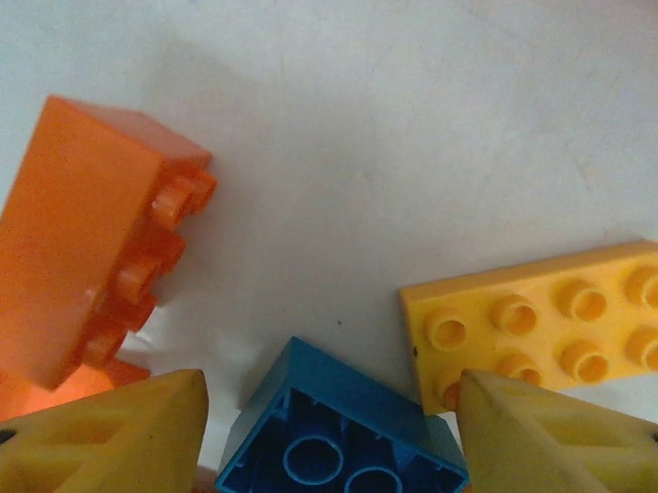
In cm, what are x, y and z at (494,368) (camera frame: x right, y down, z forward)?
(4.0, 2.9, 9.6)

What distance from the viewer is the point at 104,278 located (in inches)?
2.61

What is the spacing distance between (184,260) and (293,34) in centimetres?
5.7

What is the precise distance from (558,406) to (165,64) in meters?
0.105

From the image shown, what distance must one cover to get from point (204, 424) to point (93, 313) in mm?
42

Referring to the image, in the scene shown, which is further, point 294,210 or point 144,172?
point 294,210

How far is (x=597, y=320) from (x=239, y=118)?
0.094 meters

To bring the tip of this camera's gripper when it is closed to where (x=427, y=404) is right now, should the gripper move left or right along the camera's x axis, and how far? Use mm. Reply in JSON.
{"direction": "right", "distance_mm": 23}

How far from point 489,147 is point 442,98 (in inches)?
0.63

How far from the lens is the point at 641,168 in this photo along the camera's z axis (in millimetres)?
95

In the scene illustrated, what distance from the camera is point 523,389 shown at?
8.1cm

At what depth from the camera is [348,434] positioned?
9.6 cm

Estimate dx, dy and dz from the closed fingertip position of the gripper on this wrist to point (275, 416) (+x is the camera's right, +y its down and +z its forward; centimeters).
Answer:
(-1.4, 0.6, 0.1)

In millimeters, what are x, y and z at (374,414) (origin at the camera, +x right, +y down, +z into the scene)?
(11, 37, 89)

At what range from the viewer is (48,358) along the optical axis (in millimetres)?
69

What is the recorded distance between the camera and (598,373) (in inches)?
3.79

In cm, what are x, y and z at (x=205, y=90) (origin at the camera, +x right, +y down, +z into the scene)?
(-2.7, -3.4, 8.9)

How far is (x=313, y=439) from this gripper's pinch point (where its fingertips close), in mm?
12

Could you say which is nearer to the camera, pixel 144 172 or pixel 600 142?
pixel 144 172

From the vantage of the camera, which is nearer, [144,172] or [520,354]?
[144,172]

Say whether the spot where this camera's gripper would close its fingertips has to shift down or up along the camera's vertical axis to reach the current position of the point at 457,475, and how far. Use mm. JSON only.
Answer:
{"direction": "down", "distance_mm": 19}

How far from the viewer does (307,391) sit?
3.32 inches

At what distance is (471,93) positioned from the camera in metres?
0.090

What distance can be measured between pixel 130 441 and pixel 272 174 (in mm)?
59

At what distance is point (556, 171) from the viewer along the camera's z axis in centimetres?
9.5
